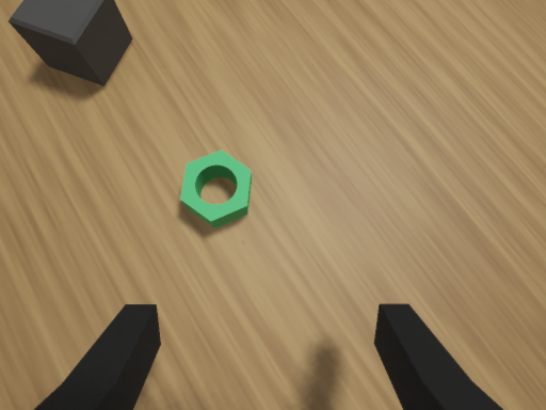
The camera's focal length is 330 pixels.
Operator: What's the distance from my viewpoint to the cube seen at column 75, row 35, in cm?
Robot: Maybe 12.7 cm.
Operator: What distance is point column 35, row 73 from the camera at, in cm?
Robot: It's 15.4 cm away.
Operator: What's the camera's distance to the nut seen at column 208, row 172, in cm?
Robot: Depth: 13.6 cm.
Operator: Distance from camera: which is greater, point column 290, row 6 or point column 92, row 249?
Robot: Point column 290, row 6 is more distant.
